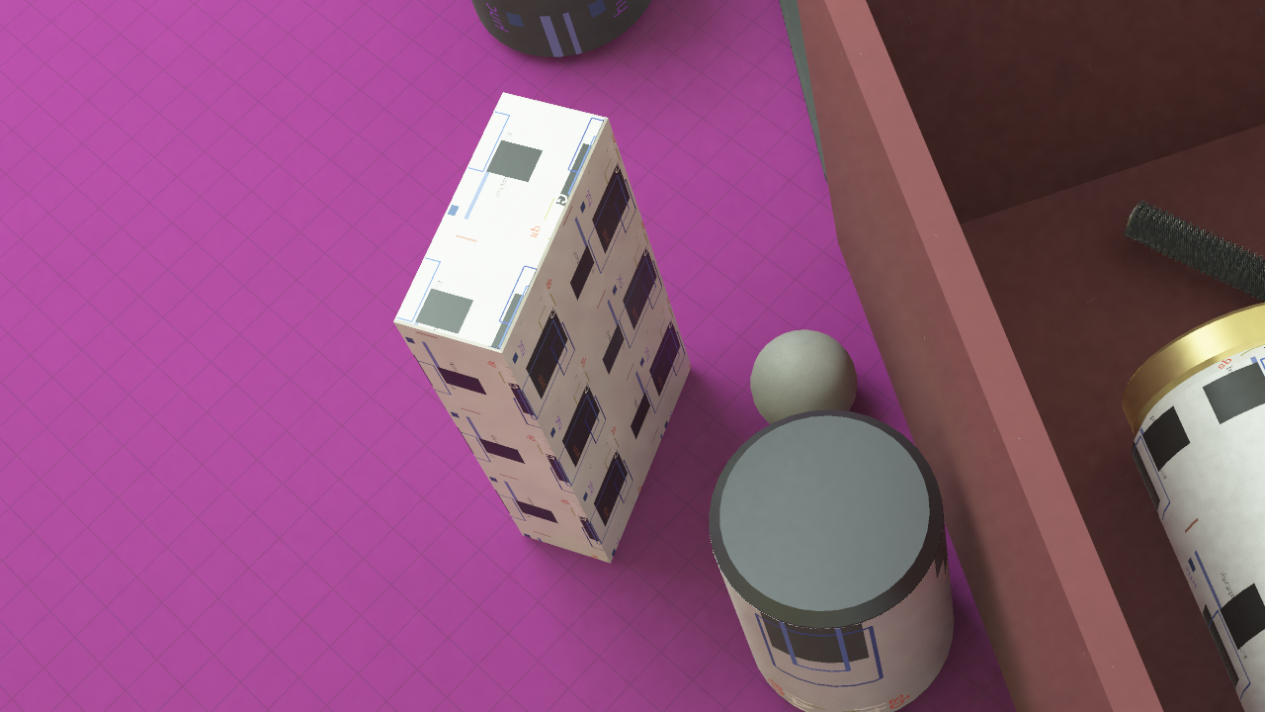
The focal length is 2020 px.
**What's the depth to the box at pixel <549, 325> in cm?**
~63.2 centimeters

**What's the depth to the ball at pixel <802, 376> in cm?**
~73.6 centimeters

**What's the depth to the can at pixel <836, 561> in cm?**
~62.6 centimeters

